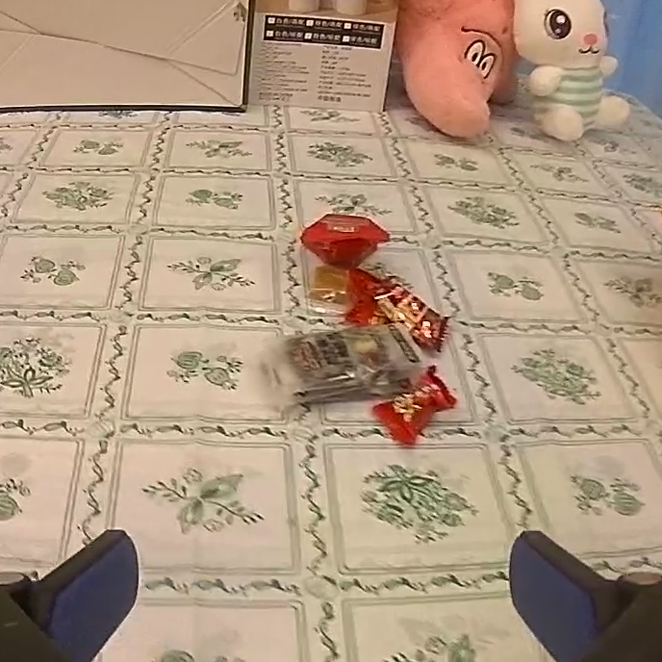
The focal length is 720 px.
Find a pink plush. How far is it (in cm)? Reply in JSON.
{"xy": [458, 9], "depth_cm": 63.4}
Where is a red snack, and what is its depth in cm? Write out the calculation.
Position in the image: (404, 417)
Opposite edges: (386, 430), (446, 387)
Apparent size = √((446 - 386)² + (430 - 387)²) = 74 px
Physical size ≈ 3.8 cm
Distance from the camera = focal length · physical size / apparent size = 720 · 3.8 / 74 = 37.0 cm
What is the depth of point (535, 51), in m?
0.634
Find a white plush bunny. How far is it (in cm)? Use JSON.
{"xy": [560, 22], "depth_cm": 61.0}
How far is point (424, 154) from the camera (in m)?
0.612
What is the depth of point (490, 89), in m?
0.669
